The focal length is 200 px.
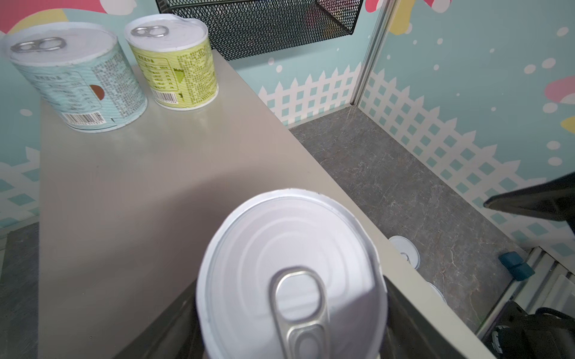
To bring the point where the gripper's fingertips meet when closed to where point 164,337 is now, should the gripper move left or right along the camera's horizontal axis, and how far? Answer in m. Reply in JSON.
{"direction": "left", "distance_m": 0.038}

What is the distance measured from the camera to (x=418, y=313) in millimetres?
71

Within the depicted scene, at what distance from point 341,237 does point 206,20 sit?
0.336 m

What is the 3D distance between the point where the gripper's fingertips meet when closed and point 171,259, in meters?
0.092

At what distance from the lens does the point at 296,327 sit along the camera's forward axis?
6.7 centimetres

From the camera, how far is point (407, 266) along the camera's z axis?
0.489ft

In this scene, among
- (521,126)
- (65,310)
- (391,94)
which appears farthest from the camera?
(391,94)

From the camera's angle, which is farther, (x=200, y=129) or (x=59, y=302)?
(x=200, y=129)

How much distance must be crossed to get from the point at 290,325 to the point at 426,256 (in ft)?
1.929

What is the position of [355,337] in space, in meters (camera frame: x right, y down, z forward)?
(0.021, 0.052, 0.068)

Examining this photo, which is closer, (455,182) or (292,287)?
(292,287)

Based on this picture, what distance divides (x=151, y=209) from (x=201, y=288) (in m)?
0.115

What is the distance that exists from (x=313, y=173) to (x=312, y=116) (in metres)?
0.688

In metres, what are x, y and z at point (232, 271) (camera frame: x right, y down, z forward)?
(-0.022, 0.034, 0.075)

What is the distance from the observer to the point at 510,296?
471 millimetres

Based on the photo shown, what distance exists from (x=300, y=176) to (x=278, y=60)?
515 mm

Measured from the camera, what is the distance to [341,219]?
0.292ft

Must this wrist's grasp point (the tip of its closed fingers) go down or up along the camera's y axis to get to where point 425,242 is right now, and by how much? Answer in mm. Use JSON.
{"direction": "down", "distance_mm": 123}

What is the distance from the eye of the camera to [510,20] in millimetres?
459

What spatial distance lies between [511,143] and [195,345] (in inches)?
30.61

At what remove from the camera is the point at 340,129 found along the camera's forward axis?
778 millimetres

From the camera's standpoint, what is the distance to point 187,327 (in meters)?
0.072

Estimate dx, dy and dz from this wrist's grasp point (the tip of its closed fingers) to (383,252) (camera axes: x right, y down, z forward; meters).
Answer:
(0.071, 0.006, 0.059)

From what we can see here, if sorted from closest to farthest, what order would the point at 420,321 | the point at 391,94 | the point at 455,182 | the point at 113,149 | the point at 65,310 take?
the point at 420,321
the point at 65,310
the point at 113,149
the point at 455,182
the point at 391,94

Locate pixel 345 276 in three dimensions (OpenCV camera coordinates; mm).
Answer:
(21, 37, 77)

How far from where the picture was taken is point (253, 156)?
0.197 metres

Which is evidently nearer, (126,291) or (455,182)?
(126,291)
